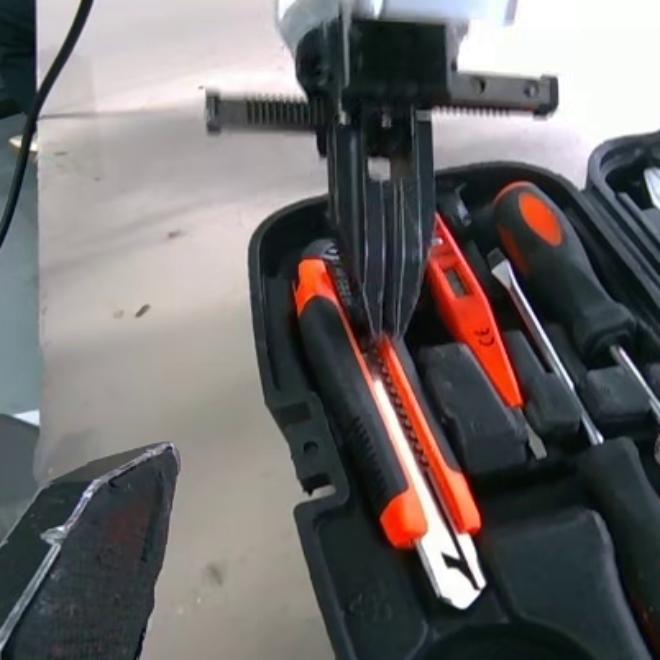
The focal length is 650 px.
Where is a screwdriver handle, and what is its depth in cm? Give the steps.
Position in the image: (539, 238)
Edge pixels: (529, 290), (585, 253)
Size in pixels = √((585 - 529)² + (290 - 253)²) = 67 px
Actual size ≈ 2.5 cm
Distance = focal length · actual size / size in pixels = 650 · 2.5 / 67 = 24.3 cm
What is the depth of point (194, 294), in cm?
27.6
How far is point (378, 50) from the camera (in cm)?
19.0
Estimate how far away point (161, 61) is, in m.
0.408
